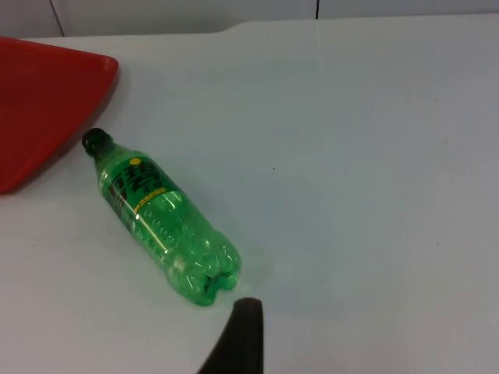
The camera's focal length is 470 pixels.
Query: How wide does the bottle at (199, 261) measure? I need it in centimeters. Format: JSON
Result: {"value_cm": 6.2}
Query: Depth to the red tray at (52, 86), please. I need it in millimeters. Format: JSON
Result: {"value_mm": 635}
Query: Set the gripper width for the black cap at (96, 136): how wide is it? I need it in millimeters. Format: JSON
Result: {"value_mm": 27}
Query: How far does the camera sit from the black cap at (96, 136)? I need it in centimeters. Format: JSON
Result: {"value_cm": 52.1}
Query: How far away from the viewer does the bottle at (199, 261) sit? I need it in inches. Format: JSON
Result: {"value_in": 16.1}
